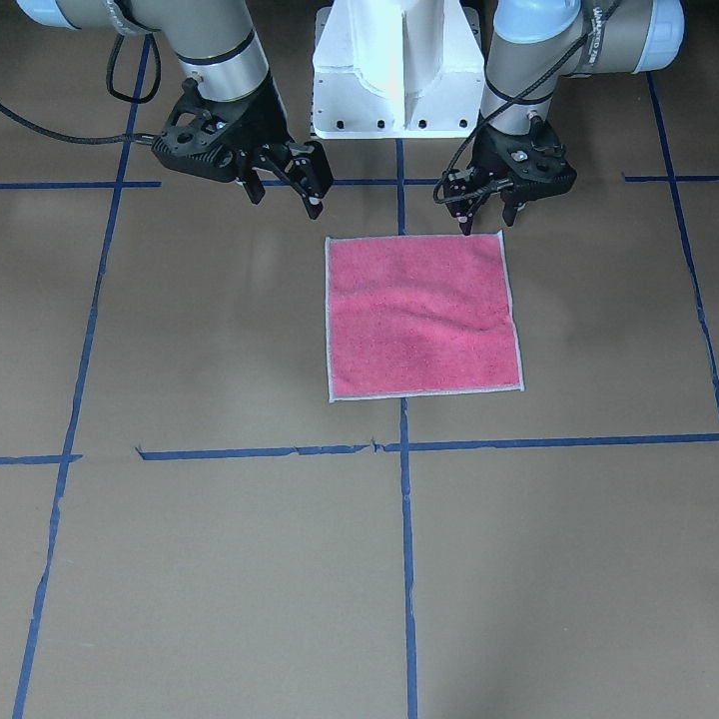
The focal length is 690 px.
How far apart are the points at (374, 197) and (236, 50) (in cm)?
37.9
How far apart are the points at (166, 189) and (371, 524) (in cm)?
55.8
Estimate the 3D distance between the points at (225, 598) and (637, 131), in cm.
87.1
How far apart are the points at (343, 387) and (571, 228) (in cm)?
39.5
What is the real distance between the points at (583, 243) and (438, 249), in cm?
20.5
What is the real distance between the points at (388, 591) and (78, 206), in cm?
68.0
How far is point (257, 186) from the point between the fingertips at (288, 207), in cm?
4.2
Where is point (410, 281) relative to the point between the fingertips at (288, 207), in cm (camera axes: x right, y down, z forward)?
13.8, 7.4, 10.9
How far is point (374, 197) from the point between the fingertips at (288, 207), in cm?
19.2
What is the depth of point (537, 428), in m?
0.851
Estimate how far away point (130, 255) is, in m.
0.923
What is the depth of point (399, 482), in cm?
81.7
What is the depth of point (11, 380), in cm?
84.9
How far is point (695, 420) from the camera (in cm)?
86.9
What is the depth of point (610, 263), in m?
0.964
